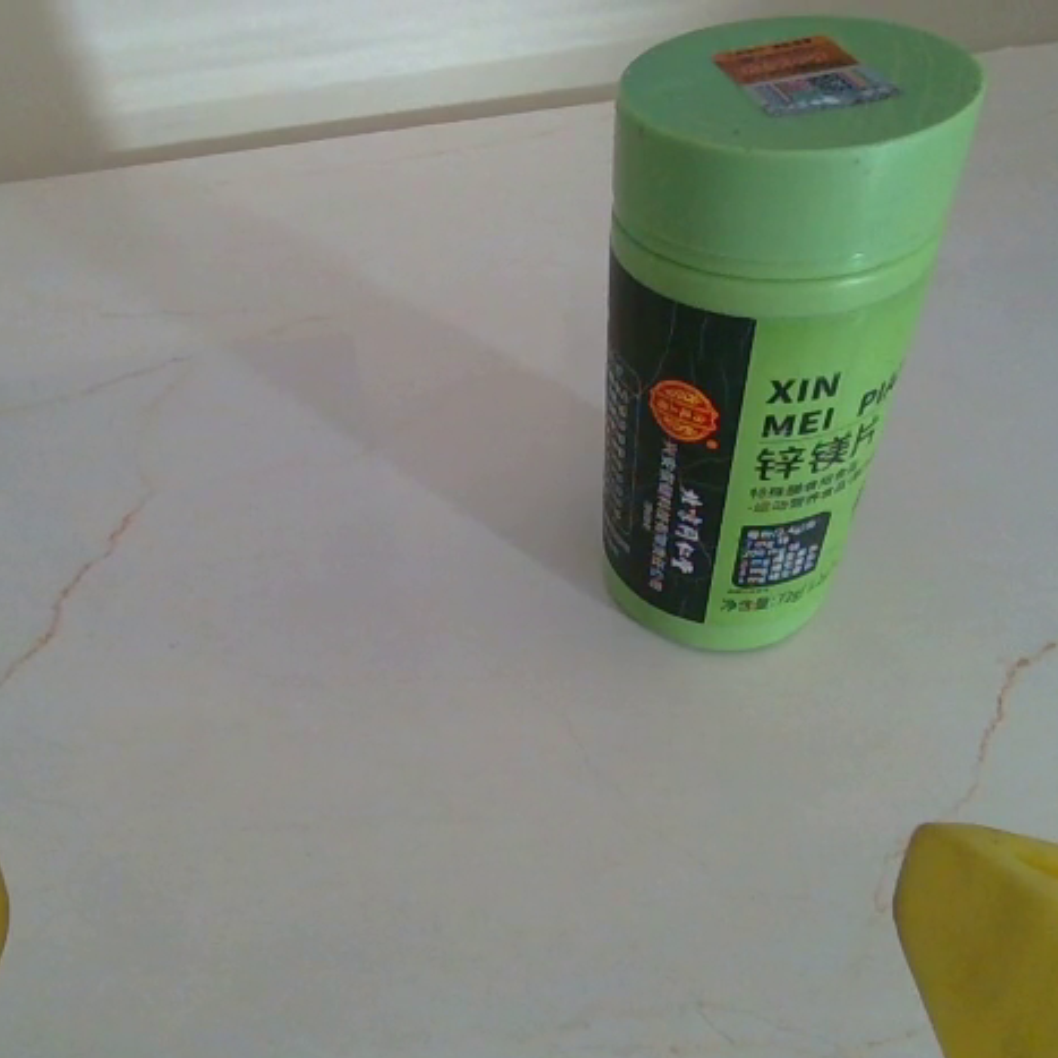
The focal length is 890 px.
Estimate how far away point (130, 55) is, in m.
0.392
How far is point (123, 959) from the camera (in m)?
0.158
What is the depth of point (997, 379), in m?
0.235
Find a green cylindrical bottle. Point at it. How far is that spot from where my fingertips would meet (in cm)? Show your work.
Where the fingertips would meet: at (446, 874), depth ≈ 9.4 cm
Green cylindrical bottle: at (771, 340), depth ≈ 13.0 cm
Ahead = object depth − fingertip depth = 13.0 − 9.4 = 3.6 cm
Right of the fingertips ≈ 4.8 cm
Down from the fingertips ≈ -6.4 cm
Total distance = √(ahead² + right² + down²) = √(3.6² + 4.8² + (-6.4)²) = 8.8 cm
